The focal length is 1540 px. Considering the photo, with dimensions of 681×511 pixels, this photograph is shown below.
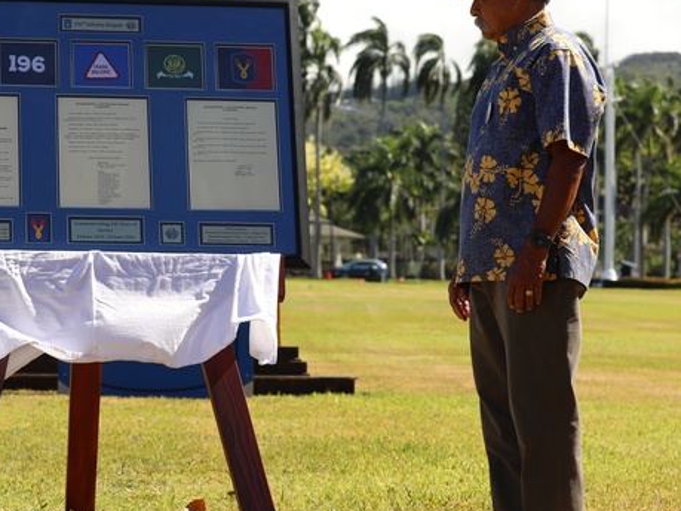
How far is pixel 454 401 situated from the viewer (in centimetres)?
1232

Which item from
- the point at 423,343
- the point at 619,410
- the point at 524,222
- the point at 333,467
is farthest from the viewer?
the point at 423,343

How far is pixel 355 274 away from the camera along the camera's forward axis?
7737 cm

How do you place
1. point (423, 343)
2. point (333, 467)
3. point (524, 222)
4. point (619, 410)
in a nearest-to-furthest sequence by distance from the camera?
point (524, 222) < point (333, 467) < point (619, 410) < point (423, 343)

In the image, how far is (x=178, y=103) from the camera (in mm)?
5884

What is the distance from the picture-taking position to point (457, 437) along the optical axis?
9.78m

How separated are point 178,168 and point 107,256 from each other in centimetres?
45

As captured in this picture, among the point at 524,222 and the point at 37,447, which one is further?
the point at 37,447

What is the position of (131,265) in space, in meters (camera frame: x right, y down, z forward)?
(-0.77, 0.04, 5.64)

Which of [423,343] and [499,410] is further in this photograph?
[423,343]

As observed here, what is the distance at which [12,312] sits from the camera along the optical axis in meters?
5.51

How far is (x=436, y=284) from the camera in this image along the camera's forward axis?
64.2 metres

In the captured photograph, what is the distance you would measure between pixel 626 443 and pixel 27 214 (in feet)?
16.5

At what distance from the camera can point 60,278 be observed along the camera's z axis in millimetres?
5562

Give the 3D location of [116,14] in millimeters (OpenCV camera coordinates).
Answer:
(-865, -934, 5915)

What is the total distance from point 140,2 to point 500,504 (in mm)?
2326

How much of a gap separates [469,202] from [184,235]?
1066 millimetres

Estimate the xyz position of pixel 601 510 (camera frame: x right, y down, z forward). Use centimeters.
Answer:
(111, 109, 679)

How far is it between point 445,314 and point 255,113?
2527 centimetres

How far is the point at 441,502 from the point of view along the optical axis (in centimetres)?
698

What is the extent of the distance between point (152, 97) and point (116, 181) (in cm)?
37

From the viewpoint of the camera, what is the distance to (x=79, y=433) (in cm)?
653

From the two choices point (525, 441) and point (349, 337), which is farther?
point (349, 337)
